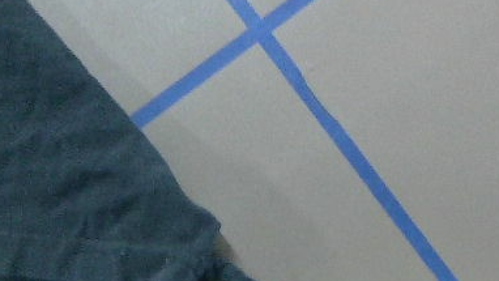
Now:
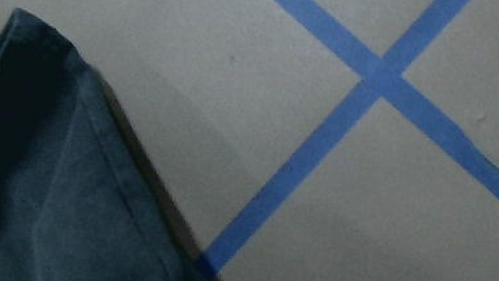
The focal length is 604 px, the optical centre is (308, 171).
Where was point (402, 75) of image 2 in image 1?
[272, 32]
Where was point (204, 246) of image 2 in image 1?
[128, 112]
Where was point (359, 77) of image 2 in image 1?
[246, 27]
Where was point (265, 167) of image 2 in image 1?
[178, 70]
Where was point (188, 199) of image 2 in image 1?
[121, 80]
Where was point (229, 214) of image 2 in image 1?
[148, 95]
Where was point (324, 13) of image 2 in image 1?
out of view
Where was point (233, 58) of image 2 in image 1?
out of view
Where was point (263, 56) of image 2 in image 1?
out of view
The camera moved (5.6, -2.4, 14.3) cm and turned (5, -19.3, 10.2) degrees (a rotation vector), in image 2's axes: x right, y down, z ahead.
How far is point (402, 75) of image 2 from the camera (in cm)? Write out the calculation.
Match in image 1: (272, 32)
Lens distortion: small
Without the rotation = (272, 32) rotated by (-5, 19.3, -10.2) degrees = (458, 74)
Disparity in x = 458 - 402 = 56 px
Pixels from centre = 458 - 308 = 150 px
Depth = (focal length * move right - pixels from centre * move ahead) / disparity = (604 * 5.6 - 150 * 14.3) / 56 = (3382.4 - 2145) / 56 = 1237.4 / 56 = 22.1 cm
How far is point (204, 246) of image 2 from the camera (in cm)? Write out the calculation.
Match in image 1: (128, 112)
Lens distortion: small
Without the rotation = (128, 112) rotated by (-5, 19.3, -10.2) degrees = (333, 180)
Disparity in x = 333 - 204 = 129 px
Pixels from centre = 333 - 308 = 25 px
Depth = (focal length * move right - pixels from centre * move ahead) / disparity = (604 * 5.6 - 25 * 14.3) / 129 = (3382.4 - 357.5) / 129 = 3024.9 / 129 = 23.4 cm
